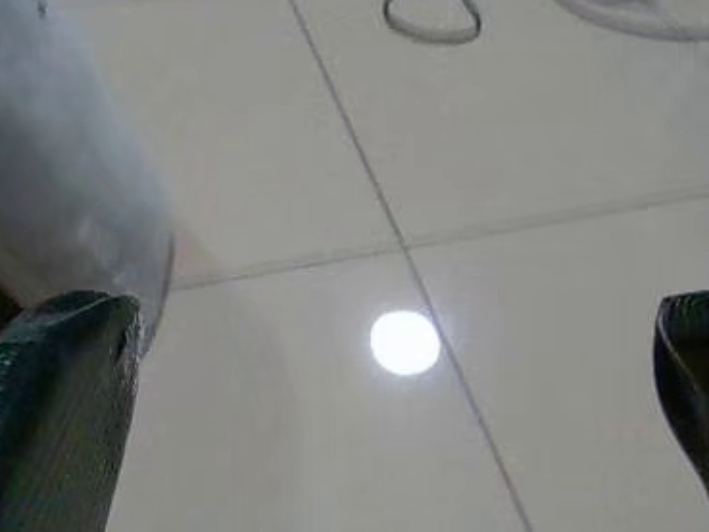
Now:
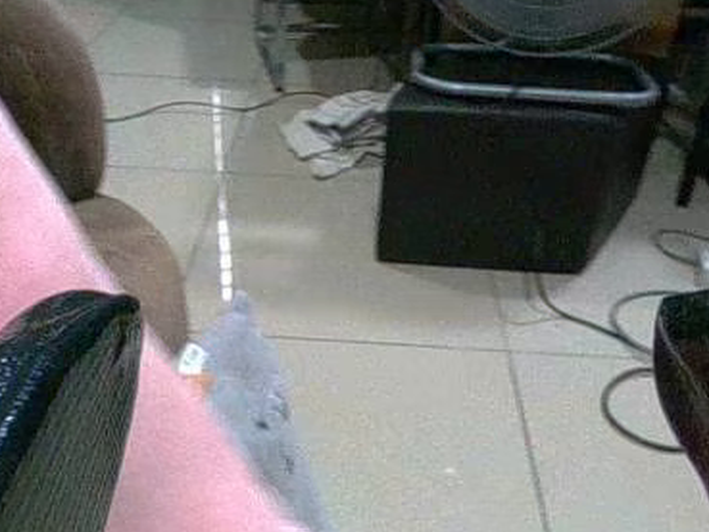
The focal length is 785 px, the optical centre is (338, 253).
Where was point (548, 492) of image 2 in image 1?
[342, 92]
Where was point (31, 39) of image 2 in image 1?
out of view
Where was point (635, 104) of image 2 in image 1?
out of view
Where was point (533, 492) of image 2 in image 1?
[327, 95]
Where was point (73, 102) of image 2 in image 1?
out of view
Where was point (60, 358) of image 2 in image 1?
on the gripper
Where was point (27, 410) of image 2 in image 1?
on the gripper
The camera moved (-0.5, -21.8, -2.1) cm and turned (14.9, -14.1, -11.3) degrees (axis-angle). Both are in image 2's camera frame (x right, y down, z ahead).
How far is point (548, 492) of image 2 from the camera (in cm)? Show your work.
Same point in image 1: (342, 92)
Lens distortion: small
Corrected for the turn = (342, 92) rotated by (-14.9, 14.1, 11.3) degrees = (549, 320)
Disparity in y = 320 - 492 = -172 px
Pixels from centre = 320 - 253 = 67 px
Depth = (focal length * move down - pixels from centre * move ahead) / disparity = (785 * (-21.8) - 67 * (-2.1)) / (-172) = (-17113 - (-140.7)) / (-172) = -16972.3 / (-172) = 98.7 cm
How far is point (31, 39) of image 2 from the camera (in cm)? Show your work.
Same point in image 1: out of view, so can't triangulate
Depth by eye ~ 78.5 cm
